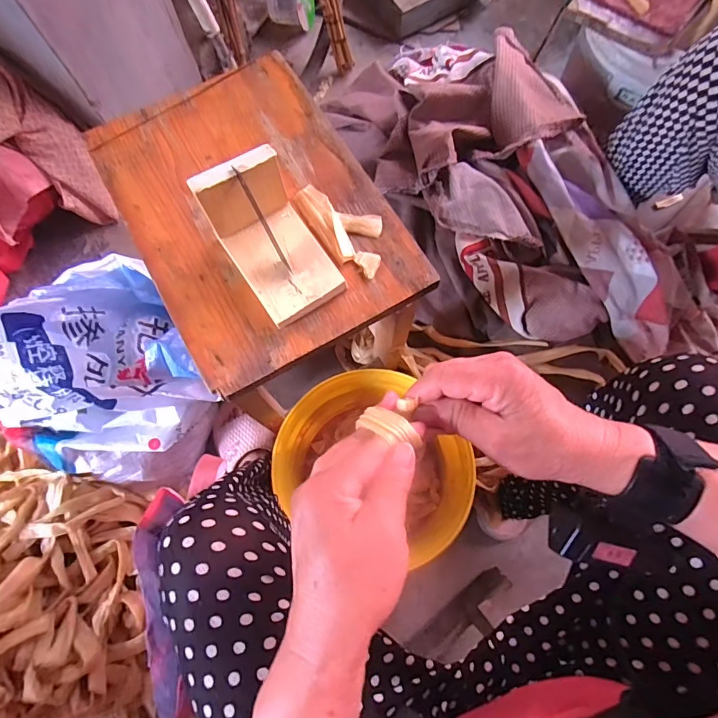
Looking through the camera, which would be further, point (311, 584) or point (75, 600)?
point (75, 600)

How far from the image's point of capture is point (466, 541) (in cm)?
73.0

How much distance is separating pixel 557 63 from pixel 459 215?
2.170 ft

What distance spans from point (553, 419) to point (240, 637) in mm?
250

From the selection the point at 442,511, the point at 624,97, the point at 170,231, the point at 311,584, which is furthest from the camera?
the point at 624,97

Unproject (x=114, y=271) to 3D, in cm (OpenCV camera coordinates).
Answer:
(-36.7, -13.1, 66.2)

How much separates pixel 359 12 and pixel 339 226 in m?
0.890

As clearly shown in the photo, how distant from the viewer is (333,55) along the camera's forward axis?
0.966 m

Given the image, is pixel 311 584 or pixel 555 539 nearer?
pixel 311 584

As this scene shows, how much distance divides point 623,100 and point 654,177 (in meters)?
0.222

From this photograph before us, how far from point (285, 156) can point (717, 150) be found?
52.5 centimetres

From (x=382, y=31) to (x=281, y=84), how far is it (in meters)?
0.715

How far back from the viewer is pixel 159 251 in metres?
0.426

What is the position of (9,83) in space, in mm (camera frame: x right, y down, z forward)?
(-550, -433, 692)

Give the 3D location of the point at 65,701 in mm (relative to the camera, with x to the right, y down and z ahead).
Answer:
(-380, 443, 570)

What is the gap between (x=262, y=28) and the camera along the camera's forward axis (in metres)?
1.022

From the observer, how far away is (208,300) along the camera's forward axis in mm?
413

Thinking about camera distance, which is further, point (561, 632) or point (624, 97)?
point (624, 97)

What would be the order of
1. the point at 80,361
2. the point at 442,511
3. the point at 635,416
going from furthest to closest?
the point at 442,511 > the point at 80,361 > the point at 635,416

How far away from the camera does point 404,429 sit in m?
0.272

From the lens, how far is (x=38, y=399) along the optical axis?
0.571 m

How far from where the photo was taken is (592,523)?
27.5 centimetres

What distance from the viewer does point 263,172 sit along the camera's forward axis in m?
0.381
